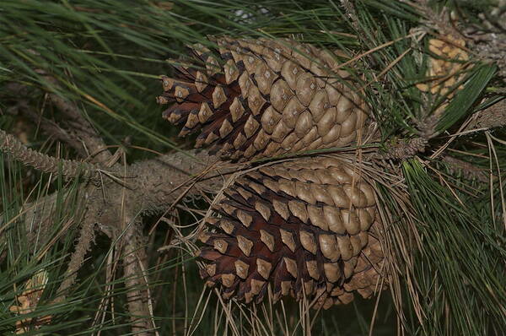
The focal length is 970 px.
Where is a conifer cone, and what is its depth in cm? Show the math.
Location: (266, 99)
Edges: (163, 94), (365, 104)
Span in pixels = √((365 - 163)² + (104 - 94)²) = 202 px
Actual span ≈ 12.0 cm
Distance from the camera = focal length × actual span / span in pixels = 970 × 12.0 / 202 = 57.6 cm
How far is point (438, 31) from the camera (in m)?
0.483
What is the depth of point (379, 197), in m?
0.598
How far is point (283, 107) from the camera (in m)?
0.575
